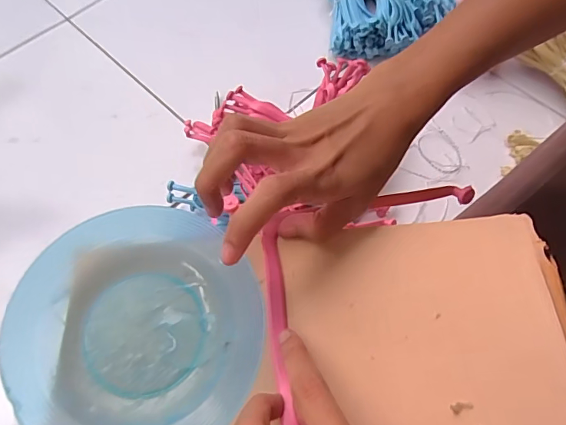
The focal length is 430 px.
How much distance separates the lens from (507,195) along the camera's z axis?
330 mm

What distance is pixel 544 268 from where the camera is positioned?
257mm

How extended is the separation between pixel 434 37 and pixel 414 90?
0.155ft

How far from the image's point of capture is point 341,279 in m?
0.254

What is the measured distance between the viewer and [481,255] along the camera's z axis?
0.852ft

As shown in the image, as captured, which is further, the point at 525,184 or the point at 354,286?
the point at 525,184

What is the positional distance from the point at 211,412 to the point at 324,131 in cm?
15.9

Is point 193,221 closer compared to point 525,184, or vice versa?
point 193,221

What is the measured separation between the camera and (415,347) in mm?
241

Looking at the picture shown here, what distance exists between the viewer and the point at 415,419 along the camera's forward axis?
0.735 ft

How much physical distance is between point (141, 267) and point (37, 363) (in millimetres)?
71

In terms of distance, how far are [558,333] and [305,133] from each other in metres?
0.178

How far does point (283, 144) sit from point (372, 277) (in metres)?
0.095

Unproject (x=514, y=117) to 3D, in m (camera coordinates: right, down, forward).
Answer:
(0.324, -0.133, 0.615)

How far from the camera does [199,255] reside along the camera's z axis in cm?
24.8

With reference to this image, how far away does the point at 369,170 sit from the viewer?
24.4 centimetres

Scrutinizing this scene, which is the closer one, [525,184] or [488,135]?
[525,184]

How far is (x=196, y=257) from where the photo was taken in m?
0.248

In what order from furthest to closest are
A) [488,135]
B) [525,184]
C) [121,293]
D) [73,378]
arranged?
1. [488,135]
2. [525,184]
3. [121,293]
4. [73,378]

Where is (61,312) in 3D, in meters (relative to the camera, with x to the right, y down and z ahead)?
(-0.121, 0.055, 0.229)

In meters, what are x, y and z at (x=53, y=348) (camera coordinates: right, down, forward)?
(-0.121, 0.072, 0.220)

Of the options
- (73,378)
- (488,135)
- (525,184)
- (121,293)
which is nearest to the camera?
(73,378)

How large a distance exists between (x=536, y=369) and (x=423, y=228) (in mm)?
94
